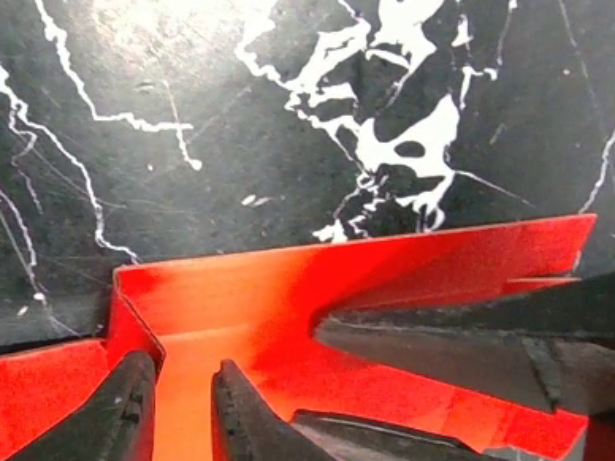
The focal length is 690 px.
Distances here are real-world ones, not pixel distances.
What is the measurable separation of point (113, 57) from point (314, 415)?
11.0 centimetres

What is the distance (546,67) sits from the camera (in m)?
0.182

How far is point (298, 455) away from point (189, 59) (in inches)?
3.35

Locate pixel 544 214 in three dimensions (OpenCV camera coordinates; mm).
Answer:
(68, -4, 215)

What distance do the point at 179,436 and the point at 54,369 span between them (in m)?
0.049

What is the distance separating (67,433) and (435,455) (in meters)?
0.094

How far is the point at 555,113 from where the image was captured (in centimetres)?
19.3

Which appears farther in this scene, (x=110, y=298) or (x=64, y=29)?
(x=110, y=298)

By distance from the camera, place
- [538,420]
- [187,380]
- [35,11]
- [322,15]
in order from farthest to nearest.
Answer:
[538,420] → [187,380] → [322,15] → [35,11]

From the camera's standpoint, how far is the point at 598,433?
0.614ft

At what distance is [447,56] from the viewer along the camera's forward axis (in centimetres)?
16.7

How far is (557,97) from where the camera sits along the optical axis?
0.190 metres

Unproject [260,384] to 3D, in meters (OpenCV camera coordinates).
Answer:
(-0.014, 0.045, 0.199)

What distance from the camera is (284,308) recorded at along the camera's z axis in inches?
7.35

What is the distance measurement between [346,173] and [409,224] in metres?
0.030

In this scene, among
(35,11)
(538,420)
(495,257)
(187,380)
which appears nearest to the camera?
(35,11)

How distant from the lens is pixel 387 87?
6.46 inches

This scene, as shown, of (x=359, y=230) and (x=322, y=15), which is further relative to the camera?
(x=359, y=230)

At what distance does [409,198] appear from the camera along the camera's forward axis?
187mm

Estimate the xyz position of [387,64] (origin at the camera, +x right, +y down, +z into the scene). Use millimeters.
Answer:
(17, -37, 161)

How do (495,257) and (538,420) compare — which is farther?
(538,420)

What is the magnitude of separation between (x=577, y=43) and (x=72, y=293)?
0.137 metres

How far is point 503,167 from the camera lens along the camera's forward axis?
19.6cm
